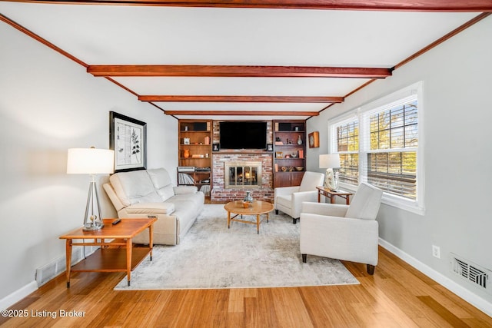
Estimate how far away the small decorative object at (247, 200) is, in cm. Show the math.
Edge pixels: (250, 191), (244, 208)
True size ≈ 31.6 cm
Apparent size = √((250 - 244)² + (208 - 191)²) = 18 px
Focal length ≈ 200 px
Distance from the camera = focal length · true size / apparent size = 200 · 31.6 / 18 = 351.1 cm
